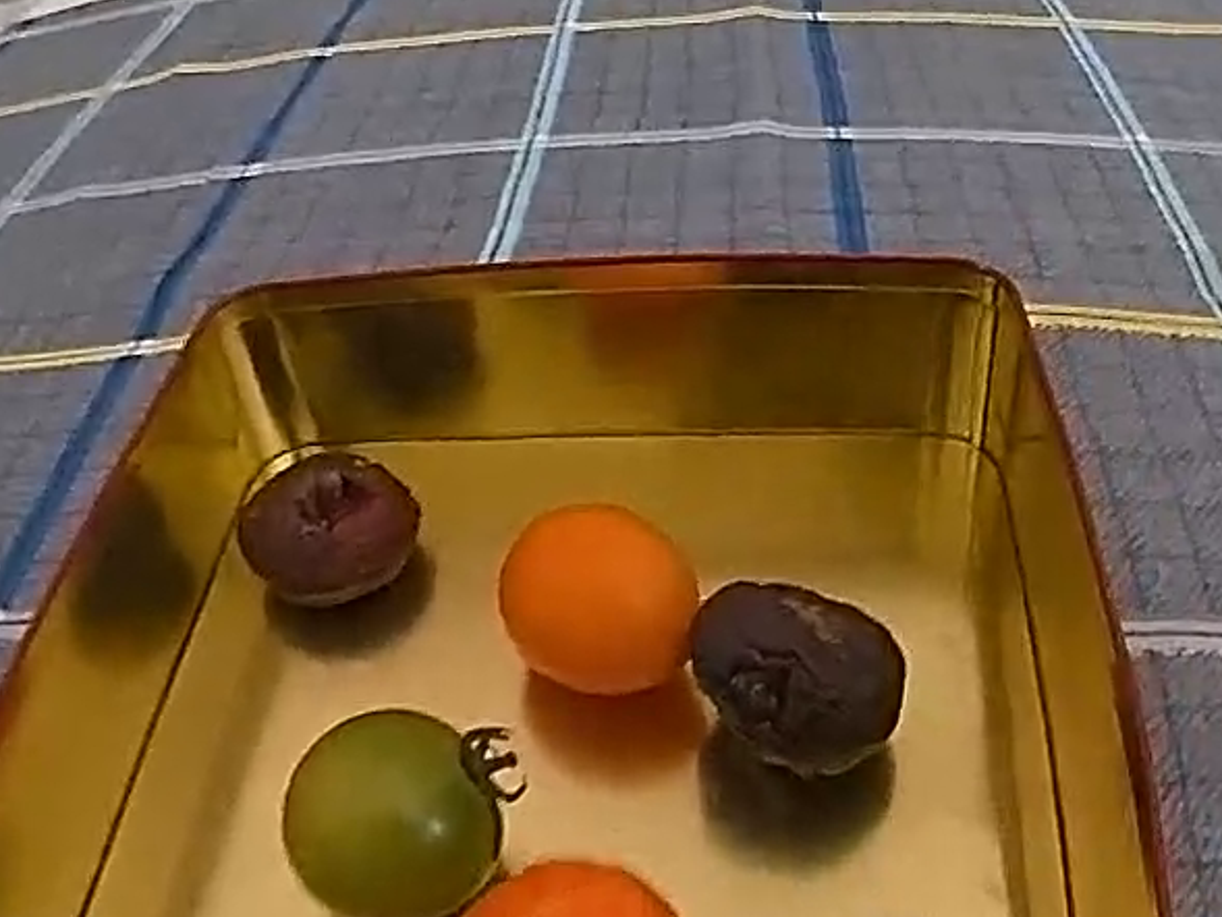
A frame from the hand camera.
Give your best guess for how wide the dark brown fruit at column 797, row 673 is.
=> 0.038 m
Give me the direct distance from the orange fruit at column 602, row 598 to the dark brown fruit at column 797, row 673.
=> 0.039 m
